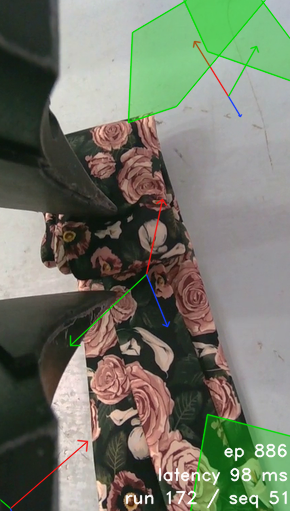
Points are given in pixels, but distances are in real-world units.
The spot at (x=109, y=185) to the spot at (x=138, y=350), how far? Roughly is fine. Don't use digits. eight centimetres
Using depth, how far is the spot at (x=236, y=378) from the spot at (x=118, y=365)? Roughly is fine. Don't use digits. six centimetres
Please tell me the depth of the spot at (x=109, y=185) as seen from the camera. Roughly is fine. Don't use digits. fourteen centimetres
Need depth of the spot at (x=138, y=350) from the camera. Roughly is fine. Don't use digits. fourteen centimetres
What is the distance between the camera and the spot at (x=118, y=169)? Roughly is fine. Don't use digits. fifteen centimetres
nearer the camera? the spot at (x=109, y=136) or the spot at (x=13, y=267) the spot at (x=109, y=136)
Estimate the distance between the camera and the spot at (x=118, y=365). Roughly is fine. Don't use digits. fourteen centimetres
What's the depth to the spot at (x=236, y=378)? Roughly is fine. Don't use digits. thirteen centimetres
